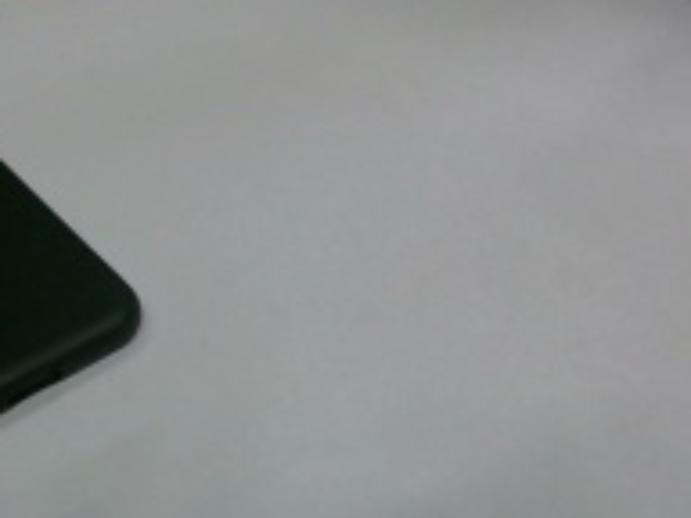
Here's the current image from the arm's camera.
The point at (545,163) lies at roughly 301mm from the camera.
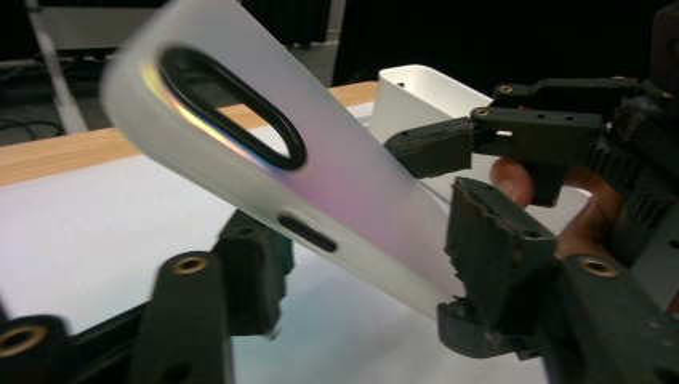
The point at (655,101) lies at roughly 111mm from the camera.
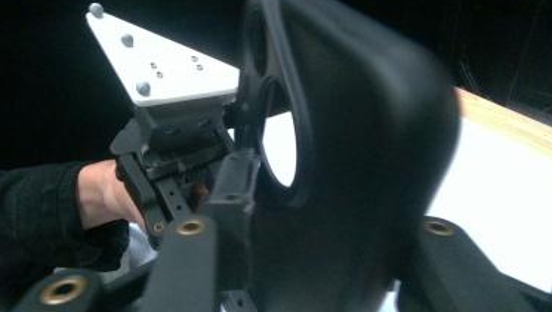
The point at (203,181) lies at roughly 204mm from the camera.
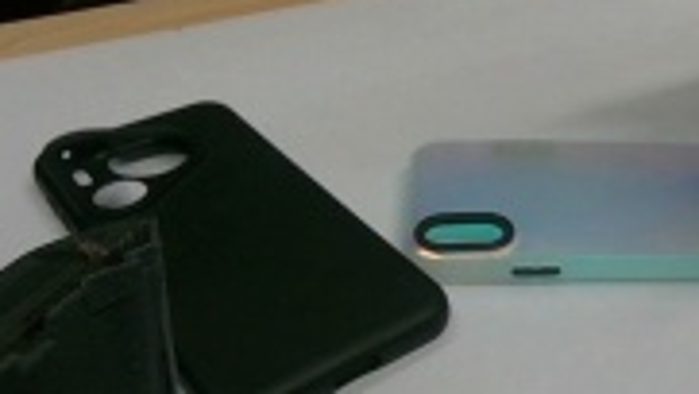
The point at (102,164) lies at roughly 325mm from the camera.
